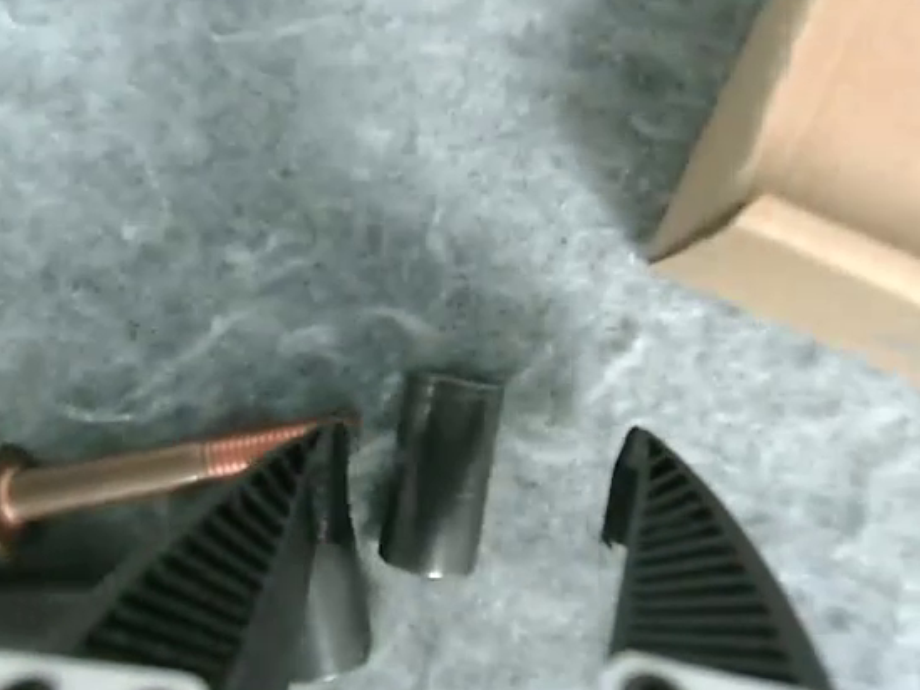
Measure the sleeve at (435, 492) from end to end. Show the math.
Real size ≈ 3.4 cm
Edge pixels: (422, 575), (455, 375)
Size in the image = √((455 - 422)² + (575 - 375)²) = 203 px
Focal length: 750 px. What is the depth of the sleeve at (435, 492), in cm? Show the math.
Distance = focal length · real size / size in the image = 750 · 3.4 / 203 = 12.6 cm
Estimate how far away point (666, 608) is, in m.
0.088
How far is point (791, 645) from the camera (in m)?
0.078
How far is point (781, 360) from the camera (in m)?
0.138
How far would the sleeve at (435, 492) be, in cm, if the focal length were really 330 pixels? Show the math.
Distance = focal length · real size / size in the image = 330 · 3.4 / 203 = 5.5 cm
